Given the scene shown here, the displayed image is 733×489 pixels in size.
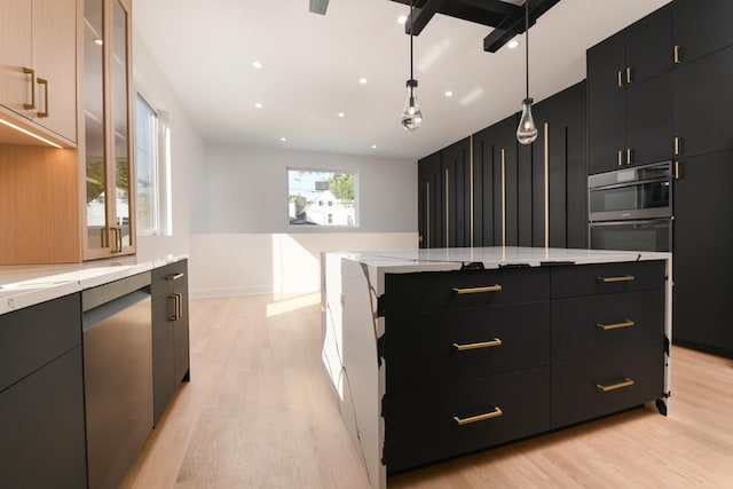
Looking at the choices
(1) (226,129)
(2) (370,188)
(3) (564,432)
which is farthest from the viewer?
(2) (370,188)

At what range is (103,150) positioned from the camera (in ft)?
5.42

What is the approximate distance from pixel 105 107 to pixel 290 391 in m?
1.78

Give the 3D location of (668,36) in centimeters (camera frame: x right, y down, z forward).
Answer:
(230, -159, 256)

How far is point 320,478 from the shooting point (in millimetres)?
1239

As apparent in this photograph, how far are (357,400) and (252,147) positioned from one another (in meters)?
5.87

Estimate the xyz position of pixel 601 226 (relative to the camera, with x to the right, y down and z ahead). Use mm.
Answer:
(2228, -173, 3178)

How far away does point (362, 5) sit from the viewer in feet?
8.00

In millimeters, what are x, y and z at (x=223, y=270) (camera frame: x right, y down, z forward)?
(-2208, 408, 5199)

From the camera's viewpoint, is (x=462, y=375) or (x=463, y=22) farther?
(x=463, y=22)

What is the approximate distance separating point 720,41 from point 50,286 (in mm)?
3768

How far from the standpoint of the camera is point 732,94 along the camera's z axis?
2.23 meters

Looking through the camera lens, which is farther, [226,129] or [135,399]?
[226,129]

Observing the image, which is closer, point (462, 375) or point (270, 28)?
point (462, 375)

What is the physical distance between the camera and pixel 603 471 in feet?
4.09

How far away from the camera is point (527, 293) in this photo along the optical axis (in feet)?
4.30

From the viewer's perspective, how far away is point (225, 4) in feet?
7.86

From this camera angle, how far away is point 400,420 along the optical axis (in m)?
1.13

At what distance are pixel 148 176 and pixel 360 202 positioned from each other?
13.8ft

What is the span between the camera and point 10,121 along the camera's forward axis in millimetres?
1086

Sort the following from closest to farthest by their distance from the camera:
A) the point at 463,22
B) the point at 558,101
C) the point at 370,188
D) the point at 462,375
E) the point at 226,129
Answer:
the point at 462,375, the point at 463,22, the point at 558,101, the point at 226,129, the point at 370,188

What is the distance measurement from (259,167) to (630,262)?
19.7ft

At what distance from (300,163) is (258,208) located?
3.98 feet
